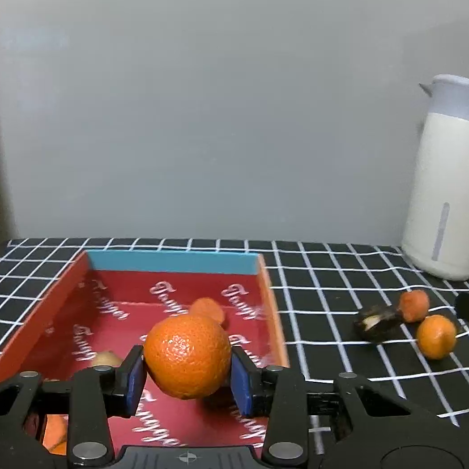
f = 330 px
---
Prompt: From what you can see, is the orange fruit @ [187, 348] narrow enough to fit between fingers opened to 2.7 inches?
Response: Yes

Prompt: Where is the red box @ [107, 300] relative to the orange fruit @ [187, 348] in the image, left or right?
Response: Left

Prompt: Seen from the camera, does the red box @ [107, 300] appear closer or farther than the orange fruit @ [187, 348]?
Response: Farther

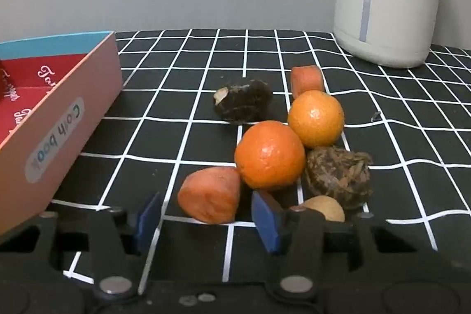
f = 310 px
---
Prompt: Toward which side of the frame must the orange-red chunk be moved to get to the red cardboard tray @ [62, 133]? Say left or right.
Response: Left

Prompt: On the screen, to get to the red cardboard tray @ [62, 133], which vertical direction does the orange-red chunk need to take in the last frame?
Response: Up

